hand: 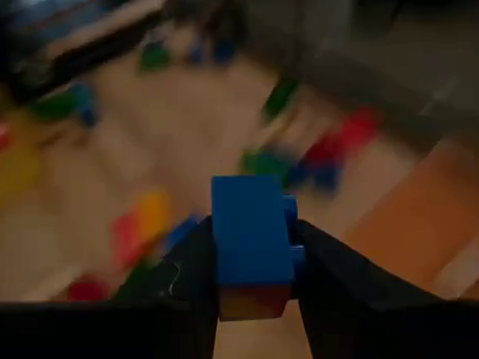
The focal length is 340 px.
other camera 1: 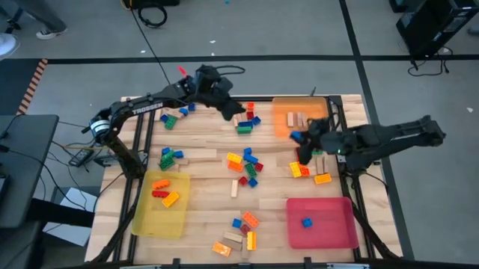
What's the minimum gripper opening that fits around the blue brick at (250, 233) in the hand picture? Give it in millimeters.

19 mm

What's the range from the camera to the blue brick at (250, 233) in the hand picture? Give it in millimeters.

87 mm

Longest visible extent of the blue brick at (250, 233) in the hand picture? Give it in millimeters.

40 mm

